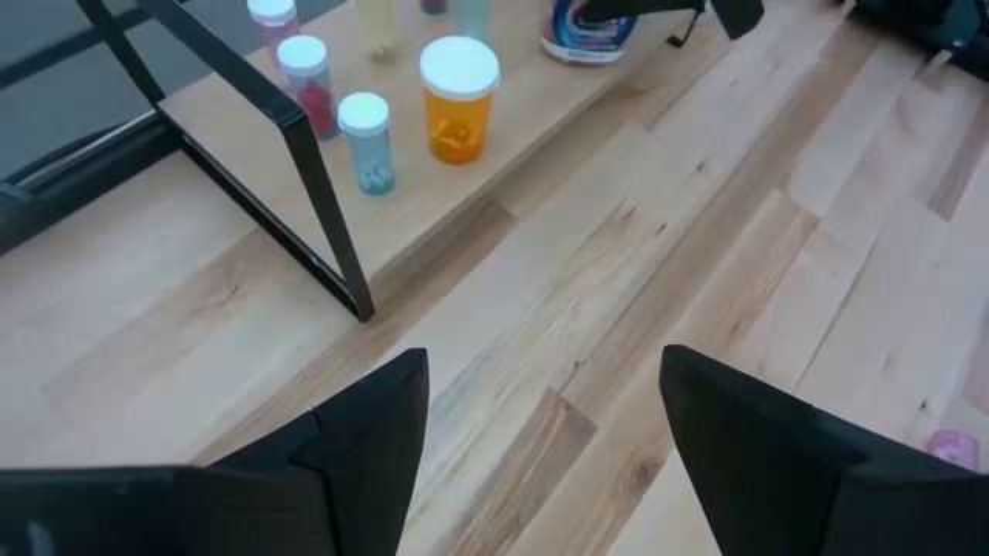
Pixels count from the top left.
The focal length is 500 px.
(1) Find the distance between the cap at x=458, y=61 and the camera. Measure in m. A rough figure will do. Digits only.
Solution: 0.29
(2) Before I do anything, I need to know how wide the cap at x=458, y=61 is. Measure in m. A rough figure will do. Digits only.
Solution: 0.04
